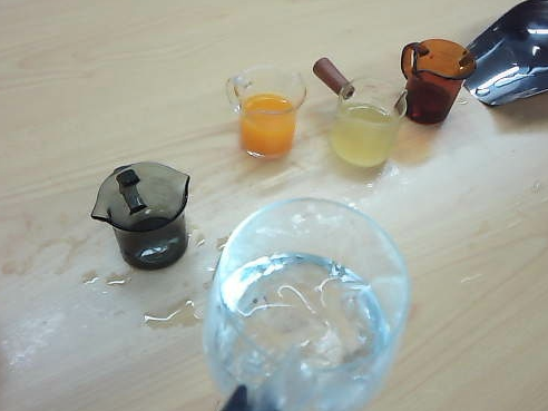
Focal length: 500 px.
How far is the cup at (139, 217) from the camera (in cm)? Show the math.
True size ~ 7.7 cm
Edge pixels: (138, 267), (141, 162)
Size in pixels = sqrt((141 - 138)**2 + (267 - 162)**2) = 105 px
Depth = focal length * true size / size in pixels = 500 * 7.7 / 105 = 36.7 cm
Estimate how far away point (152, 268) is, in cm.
37.7
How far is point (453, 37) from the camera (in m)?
0.600
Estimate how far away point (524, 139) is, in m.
0.511
